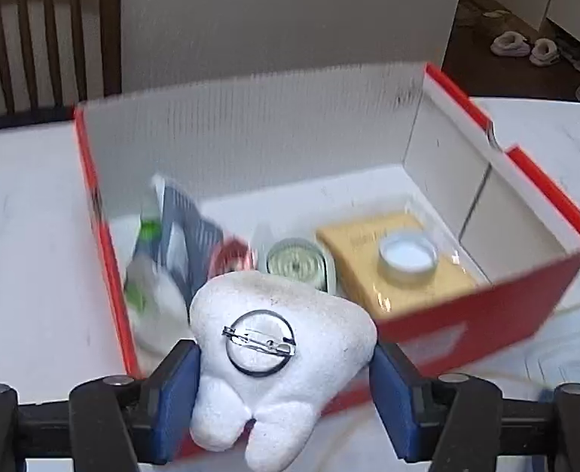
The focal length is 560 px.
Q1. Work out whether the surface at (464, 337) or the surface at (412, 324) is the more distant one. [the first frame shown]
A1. the surface at (464, 337)

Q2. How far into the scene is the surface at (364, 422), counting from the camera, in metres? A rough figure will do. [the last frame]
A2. 0.33 m

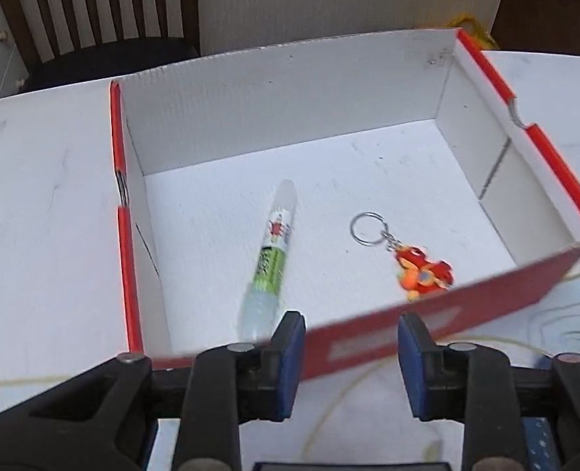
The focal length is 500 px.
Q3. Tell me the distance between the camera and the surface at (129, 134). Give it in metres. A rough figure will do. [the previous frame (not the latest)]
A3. 0.38 m

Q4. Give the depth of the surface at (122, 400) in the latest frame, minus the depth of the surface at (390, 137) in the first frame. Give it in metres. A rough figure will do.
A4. -0.40 m

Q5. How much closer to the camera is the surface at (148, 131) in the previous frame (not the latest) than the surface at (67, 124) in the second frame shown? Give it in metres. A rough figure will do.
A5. 0.07 m

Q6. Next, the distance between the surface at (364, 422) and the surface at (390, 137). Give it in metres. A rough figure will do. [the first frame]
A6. 0.25 m

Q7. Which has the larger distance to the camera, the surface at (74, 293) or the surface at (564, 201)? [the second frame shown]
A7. the surface at (74, 293)

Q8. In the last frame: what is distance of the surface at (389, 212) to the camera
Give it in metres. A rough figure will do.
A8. 0.40 m

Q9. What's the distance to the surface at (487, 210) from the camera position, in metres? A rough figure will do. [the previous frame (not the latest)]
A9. 0.41 m

